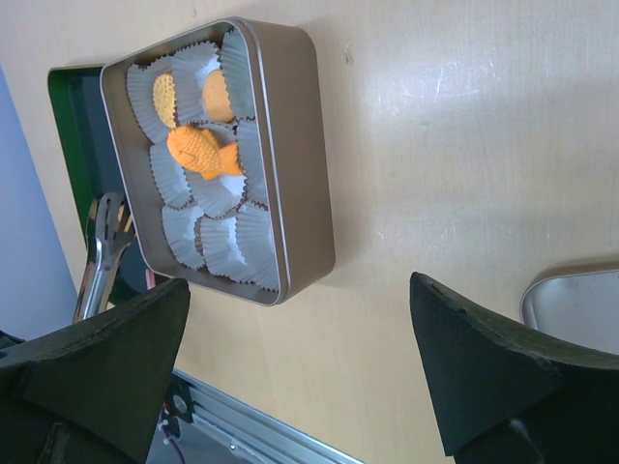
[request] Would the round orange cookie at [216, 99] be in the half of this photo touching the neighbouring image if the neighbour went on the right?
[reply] no
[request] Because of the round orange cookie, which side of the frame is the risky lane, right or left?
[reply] left
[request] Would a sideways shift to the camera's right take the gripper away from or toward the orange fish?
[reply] away from
